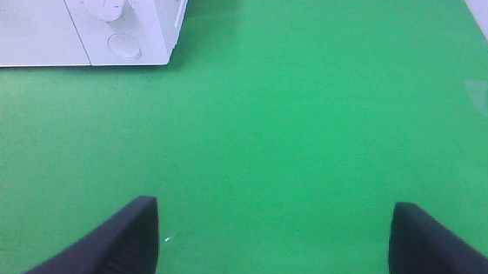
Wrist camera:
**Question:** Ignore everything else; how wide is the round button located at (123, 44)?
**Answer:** 3.5cm or so.

